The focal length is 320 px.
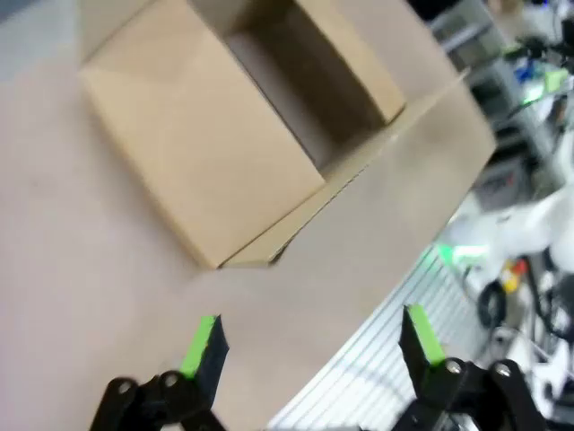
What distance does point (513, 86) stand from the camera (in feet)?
4.256

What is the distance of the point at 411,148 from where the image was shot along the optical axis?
1.930 feet

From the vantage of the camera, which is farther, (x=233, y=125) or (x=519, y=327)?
(x=519, y=327)

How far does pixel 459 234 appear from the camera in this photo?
2.454 ft

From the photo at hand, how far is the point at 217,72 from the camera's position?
265mm

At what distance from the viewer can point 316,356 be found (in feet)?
1.446

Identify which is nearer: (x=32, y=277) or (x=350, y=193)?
(x=32, y=277)

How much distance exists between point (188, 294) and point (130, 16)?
0.316 m

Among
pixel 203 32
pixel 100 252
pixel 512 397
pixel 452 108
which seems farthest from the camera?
pixel 452 108

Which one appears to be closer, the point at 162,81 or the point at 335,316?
the point at 162,81

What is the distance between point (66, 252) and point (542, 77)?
2062 mm

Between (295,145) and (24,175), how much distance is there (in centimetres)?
33.2

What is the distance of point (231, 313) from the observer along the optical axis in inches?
15.56

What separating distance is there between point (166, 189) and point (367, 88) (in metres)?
0.244

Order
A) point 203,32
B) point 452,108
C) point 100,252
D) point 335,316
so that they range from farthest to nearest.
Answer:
point 452,108
point 335,316
point 100,252
point 203,32

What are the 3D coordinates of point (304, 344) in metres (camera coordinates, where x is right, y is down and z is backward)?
(0.015, 0.158, -0.435)

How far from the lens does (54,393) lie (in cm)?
28.0

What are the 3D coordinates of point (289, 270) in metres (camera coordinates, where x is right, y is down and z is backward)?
(-0.006, 0.053, -0.438)

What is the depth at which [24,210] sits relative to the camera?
0.293 m

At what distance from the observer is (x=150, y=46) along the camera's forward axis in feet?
0.831

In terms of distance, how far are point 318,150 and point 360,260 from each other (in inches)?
7.16

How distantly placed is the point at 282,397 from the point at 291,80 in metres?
0.473

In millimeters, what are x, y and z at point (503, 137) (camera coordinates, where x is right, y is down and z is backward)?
(1345, -599, -1716)
